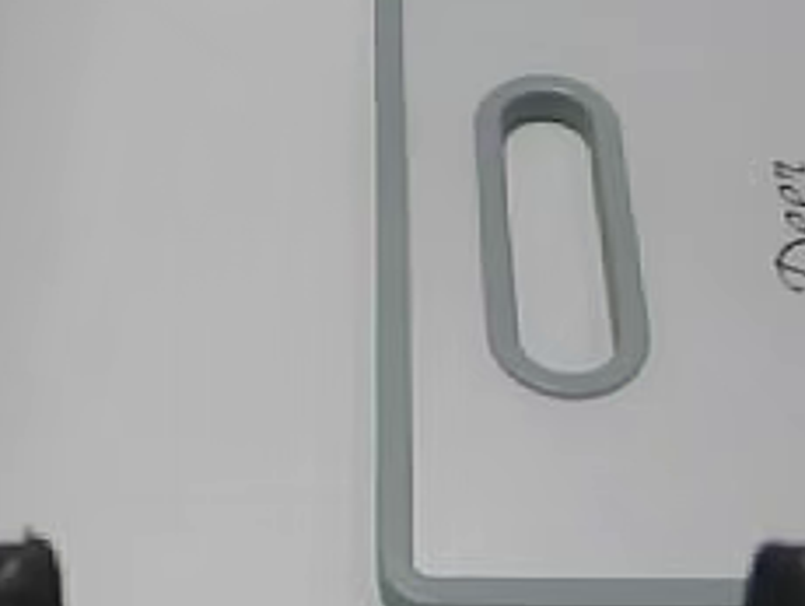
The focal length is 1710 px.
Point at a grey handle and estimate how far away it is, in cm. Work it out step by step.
Position in the image: (561, 103)
Edge pixels: (480, 247), (633, 228)
Size in pixels = √((633 − 480)² + (247 − 228)²) = 154 px
Actual size ≈ 4.2 cm
Distance from the camera = focal length × actual size / size in pixels = 1710 × 4.2 / 154 = 46.6 cm
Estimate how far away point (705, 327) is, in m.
0.439
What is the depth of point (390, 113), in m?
0.493
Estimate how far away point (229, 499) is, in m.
0.412
